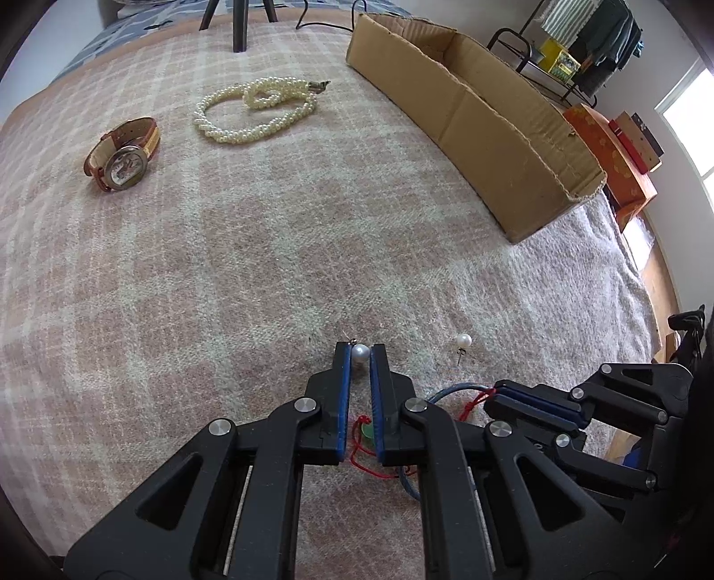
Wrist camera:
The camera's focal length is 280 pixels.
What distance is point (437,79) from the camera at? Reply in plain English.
Roughly 15.5cm from the viewpoint.
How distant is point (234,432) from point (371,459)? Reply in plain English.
The distance is about 7.4cm.
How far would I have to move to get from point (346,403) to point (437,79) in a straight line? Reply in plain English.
Around 20.9cm.
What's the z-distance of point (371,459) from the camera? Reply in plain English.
Somewhere near 11.1cm.
